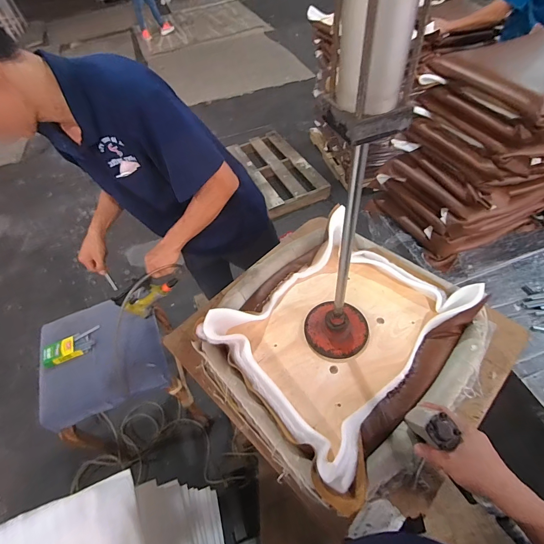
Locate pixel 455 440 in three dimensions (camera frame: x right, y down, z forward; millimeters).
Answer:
(276, 255, 498)

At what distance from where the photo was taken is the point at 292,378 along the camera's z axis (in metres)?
0.73

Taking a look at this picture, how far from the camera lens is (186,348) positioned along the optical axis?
872 millimetres

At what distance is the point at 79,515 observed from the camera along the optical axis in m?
0.88

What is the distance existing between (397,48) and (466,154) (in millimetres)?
929

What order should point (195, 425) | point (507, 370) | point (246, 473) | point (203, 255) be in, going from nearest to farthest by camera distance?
point (507, 370)
point (203, 255)
point (246, 473)
point (195, 425)

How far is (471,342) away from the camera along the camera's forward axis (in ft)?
2.34

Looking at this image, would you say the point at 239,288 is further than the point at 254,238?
No

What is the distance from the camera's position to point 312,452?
60.4 centimetres

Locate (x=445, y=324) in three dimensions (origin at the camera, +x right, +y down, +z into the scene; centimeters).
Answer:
(39.2, 11.9, 74.8)

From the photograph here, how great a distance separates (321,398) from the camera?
27.42 inches

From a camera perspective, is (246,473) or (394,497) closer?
(394,497)

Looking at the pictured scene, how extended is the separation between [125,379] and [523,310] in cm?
142.2

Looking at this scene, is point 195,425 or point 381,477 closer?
point 381,477

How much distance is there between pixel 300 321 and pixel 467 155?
0.79 meters

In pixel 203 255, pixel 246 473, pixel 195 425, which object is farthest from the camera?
pixel 195 425

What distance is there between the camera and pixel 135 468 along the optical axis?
1.62 metres

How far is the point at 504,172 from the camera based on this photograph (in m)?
0.97

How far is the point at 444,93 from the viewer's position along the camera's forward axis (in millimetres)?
1083

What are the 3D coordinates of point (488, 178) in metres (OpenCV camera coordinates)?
(0.676, -0.293, 1.033)

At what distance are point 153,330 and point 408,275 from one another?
3.130ft

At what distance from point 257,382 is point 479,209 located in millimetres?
915

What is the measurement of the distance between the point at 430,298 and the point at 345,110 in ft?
2.00
